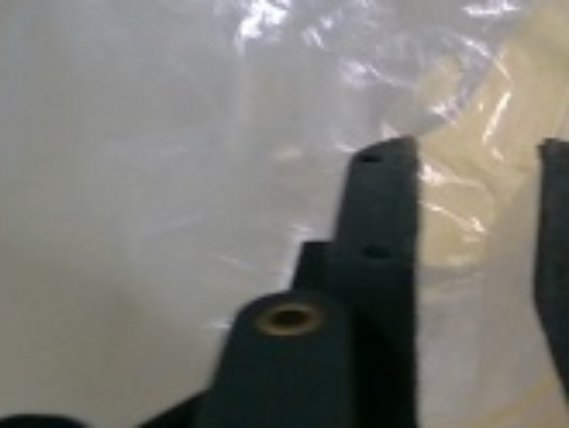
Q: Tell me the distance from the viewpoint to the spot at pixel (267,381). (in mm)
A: 65 millimeters.
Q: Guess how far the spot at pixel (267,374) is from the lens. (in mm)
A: 66 millimeters.
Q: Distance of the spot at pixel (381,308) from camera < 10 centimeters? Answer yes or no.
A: Yes.
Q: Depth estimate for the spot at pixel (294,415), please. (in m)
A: 0.061 meters.
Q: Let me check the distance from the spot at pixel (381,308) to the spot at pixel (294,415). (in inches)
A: 0.7 inches.
